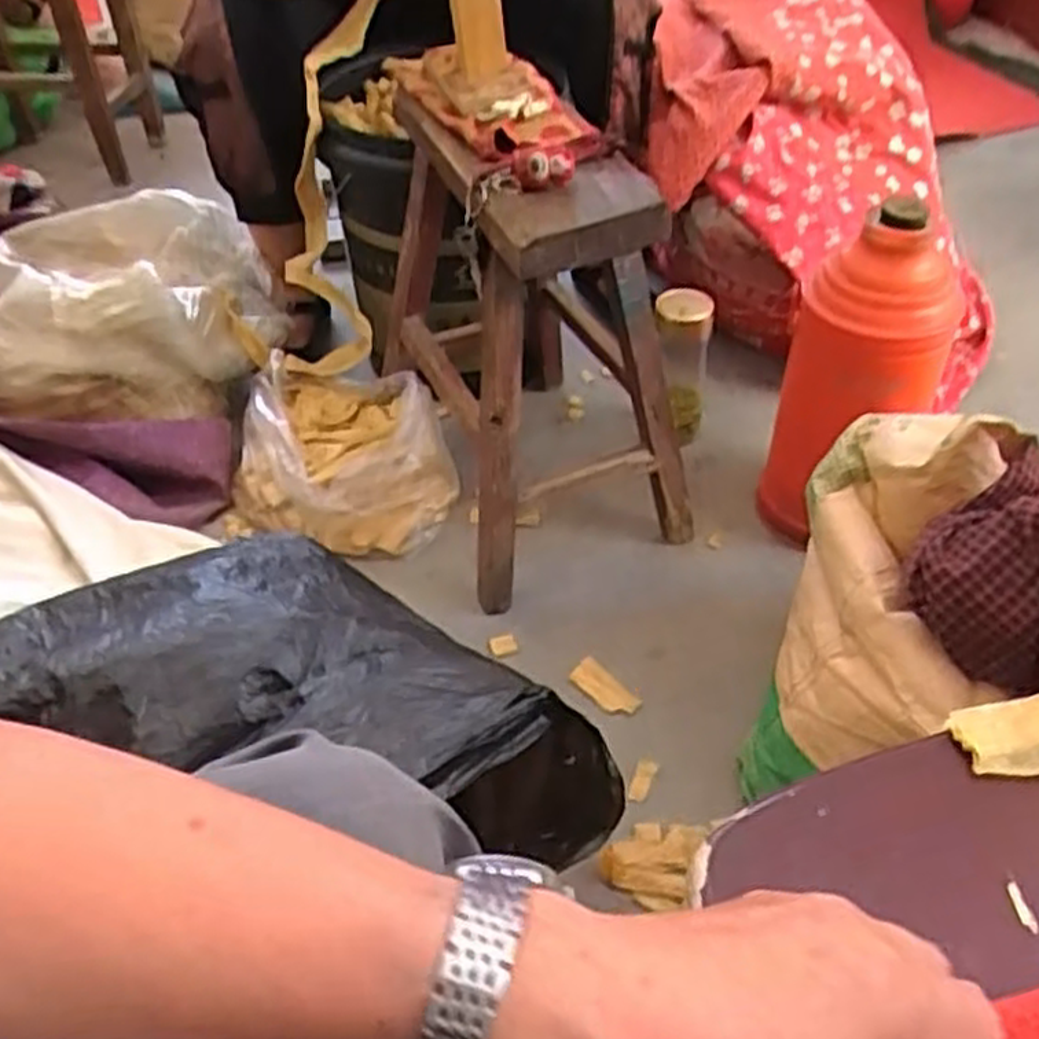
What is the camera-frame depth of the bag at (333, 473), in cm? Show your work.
Opposite edges: (234, 480), (459, 480)
Actual size across the line of sight ~ 27.1 cm
Size in the image = 459 - 234 = 225 px
Focal length ~ 990 px
Depth = focal length * actual size / size in the image = 990 * 27.1 / 225 = 119.2 cm
